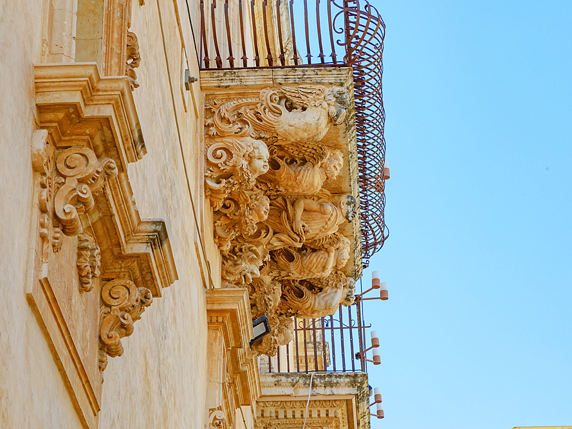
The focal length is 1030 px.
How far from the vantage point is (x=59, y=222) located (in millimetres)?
3236

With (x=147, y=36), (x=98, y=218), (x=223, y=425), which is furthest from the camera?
(x=223, y=425)

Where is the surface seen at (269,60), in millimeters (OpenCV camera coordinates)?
(-122, -1168, 7801)

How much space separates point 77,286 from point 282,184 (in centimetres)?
496

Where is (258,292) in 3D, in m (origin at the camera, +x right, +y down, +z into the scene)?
(-0.25, 0.71, 9.45)

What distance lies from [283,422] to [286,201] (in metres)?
4.51

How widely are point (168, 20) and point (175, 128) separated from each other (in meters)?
0.65

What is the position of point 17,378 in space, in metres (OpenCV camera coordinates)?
(-0.77, 0.47, 2.95)

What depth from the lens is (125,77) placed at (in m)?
3.35

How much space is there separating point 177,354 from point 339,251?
3.77m

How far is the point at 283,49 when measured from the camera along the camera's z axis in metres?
8.13

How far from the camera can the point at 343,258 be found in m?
9.65

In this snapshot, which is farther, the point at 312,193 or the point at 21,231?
the point at 312,193

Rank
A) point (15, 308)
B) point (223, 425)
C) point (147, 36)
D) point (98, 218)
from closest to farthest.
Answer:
1. point (15, 308)
2. point (98, 218)
3. point (147, 36)
4. point (223, 425)

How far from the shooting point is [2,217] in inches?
113

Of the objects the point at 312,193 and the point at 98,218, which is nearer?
the point at 98,218

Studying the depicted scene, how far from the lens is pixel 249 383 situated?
8.55 m

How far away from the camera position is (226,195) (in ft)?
25.0

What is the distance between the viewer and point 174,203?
6.03 metres

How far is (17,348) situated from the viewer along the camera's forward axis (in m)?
2.96

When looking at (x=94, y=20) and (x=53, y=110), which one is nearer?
(x=53, y=110)

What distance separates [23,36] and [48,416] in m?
1.20

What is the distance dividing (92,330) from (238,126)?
4089mm
